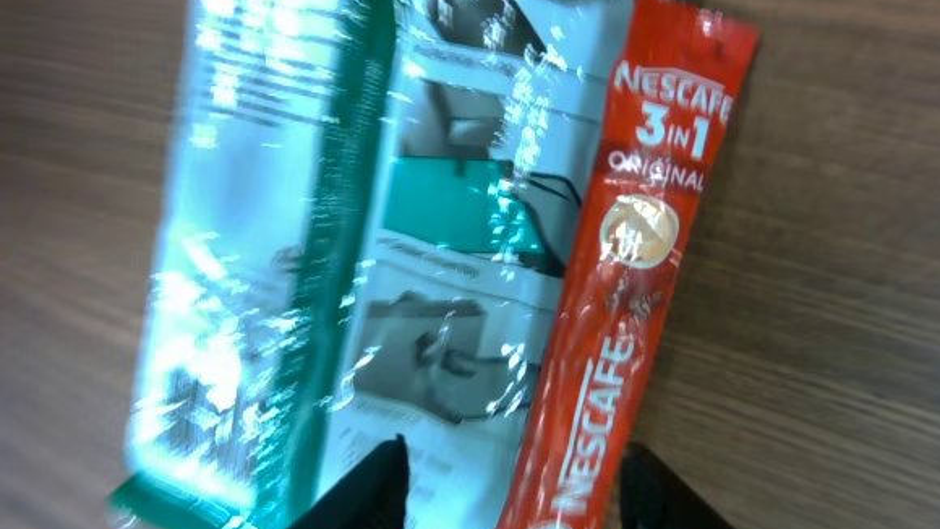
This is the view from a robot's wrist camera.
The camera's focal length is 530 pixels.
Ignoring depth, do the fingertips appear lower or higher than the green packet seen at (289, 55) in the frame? lower
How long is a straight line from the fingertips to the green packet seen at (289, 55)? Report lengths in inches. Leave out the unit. 4.8
